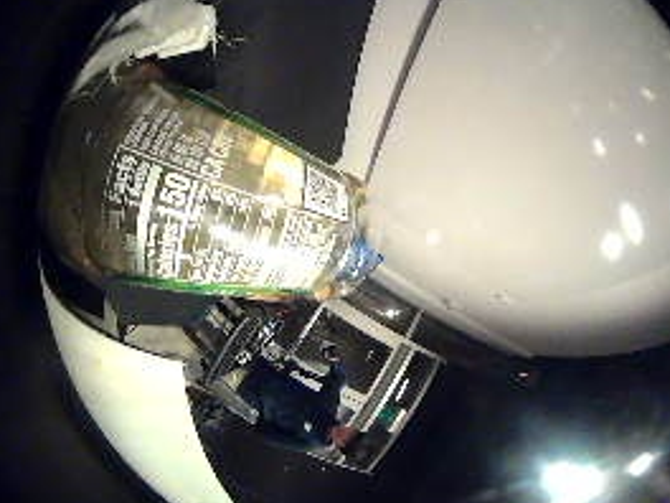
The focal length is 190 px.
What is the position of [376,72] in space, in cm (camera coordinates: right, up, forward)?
(9.4, 52.5, 41.2)

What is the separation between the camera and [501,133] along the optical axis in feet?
1.058

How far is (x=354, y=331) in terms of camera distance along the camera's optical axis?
3750 mm

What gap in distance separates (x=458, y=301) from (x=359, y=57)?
1791 mm

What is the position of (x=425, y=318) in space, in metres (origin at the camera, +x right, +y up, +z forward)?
(1.325, -1.083, 2.718)

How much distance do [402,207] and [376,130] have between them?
1.338 ft

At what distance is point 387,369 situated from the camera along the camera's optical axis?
2.220 m

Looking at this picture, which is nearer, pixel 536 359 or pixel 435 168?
pixel 435 168

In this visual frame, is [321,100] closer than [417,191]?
Yes

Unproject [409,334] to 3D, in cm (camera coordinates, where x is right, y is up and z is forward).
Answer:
(89.5, -108.2, 227.1)

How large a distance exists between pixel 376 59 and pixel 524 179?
0.575 meters

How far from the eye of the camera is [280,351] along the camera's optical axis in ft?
7.279

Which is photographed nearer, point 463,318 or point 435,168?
point 435,168

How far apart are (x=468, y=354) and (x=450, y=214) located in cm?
313.6

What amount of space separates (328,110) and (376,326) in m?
2.259

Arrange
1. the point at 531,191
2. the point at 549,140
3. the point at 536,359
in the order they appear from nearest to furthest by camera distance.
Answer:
the point at 549,140, the point at 531,191, the point at 536,359

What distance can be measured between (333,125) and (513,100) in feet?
1.837

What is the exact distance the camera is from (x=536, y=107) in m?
0.197

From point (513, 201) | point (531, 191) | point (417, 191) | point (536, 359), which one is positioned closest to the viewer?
point (531, 191)

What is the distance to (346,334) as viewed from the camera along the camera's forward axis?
12.376 ft

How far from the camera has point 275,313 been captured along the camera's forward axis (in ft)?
4.679

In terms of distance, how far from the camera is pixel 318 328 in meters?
3.342

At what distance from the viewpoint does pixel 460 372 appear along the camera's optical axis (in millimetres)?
3360
